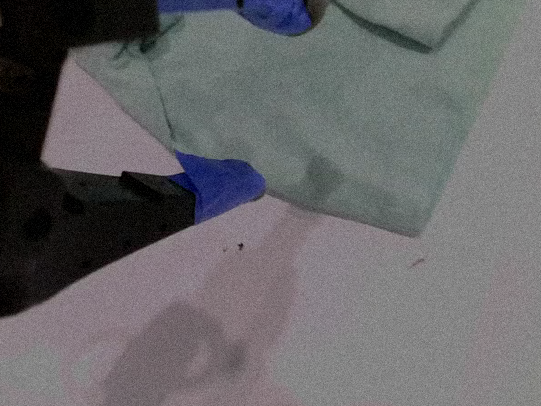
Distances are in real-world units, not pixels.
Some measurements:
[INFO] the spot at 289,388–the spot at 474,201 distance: 96 mm.
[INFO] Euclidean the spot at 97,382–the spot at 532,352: 158 mm.
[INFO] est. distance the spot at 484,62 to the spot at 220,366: 161 mm.
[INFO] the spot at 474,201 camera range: 132 mm.
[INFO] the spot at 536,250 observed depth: 122 mm.
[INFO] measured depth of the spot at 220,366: 149 mm.
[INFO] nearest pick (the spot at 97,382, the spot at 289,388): The spot at 289,388.
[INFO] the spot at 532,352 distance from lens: 116 mm.
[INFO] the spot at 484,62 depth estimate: 146 mm.
